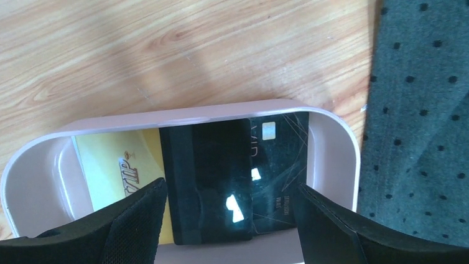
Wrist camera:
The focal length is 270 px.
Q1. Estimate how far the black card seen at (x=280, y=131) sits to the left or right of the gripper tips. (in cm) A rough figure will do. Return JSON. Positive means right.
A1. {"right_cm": 3}

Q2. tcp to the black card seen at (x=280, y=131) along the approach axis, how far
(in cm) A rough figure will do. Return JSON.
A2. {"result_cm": 4}

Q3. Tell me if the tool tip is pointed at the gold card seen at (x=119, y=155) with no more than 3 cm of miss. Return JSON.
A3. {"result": false}

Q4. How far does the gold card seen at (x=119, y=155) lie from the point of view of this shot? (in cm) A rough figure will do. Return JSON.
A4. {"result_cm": 16}

